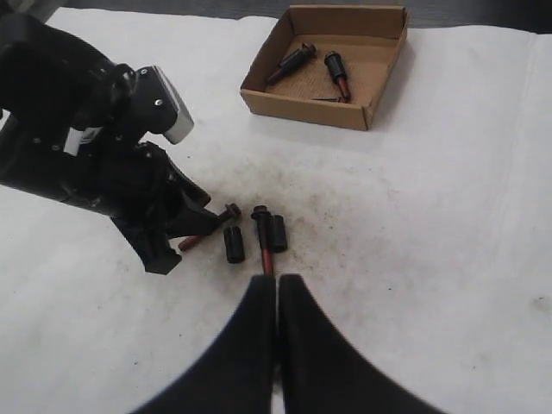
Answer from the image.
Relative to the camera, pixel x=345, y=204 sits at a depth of 42.2 cm.
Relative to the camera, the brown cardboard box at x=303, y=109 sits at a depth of 47.1 cm.
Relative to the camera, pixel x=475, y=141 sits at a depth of 41.7 cm.
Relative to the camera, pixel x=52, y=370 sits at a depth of 41.9 cm.
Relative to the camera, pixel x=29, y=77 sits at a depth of 25.8 cm.
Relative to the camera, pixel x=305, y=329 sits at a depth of 8.6 cm.
